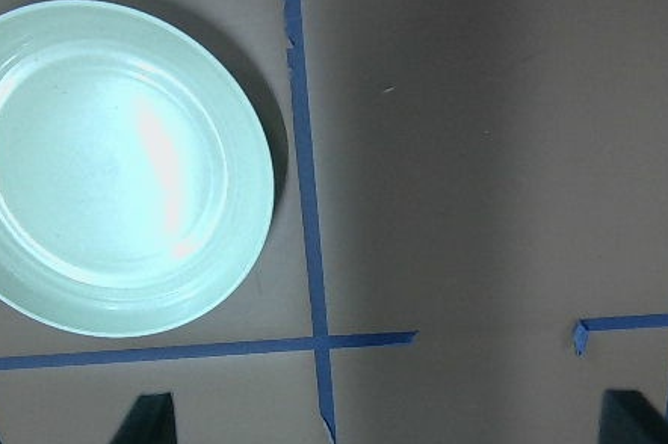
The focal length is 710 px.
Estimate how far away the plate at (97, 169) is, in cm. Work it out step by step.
Actual size ≈ 19.5 cm
Edge pixels: (95, 2), (95, 334)
Apparent size = 334 − 2 = 332 px
Distance from the camera = focal length × actual size ÷ apparent size = 710 × 19.5 ÷ 332 = 41.7 cm
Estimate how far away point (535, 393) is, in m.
0.48
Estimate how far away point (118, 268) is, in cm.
43.4
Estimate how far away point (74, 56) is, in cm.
38.4
